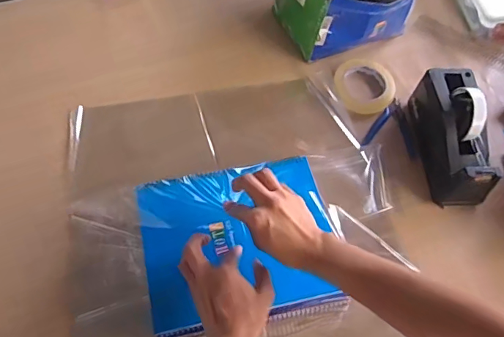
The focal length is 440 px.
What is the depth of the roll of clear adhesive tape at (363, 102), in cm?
77.1
